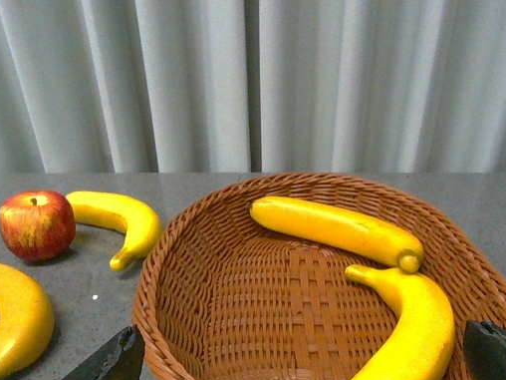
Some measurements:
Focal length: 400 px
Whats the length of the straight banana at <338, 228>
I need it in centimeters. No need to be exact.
17 cm.

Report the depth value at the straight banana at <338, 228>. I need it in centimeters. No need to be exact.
38 cm.

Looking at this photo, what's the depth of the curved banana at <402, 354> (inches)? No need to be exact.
9 in.

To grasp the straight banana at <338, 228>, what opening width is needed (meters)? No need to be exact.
0.04 m.

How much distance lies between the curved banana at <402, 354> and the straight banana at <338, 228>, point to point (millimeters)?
165 mm.

